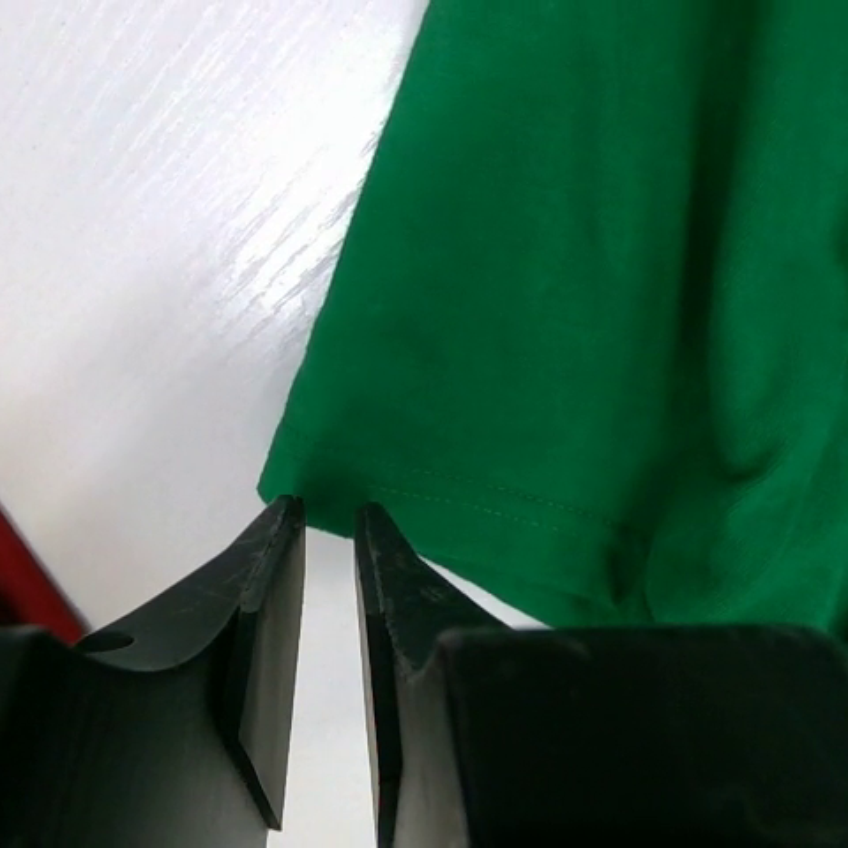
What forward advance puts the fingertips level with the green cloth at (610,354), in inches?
0.9 inches

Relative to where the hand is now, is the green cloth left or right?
right

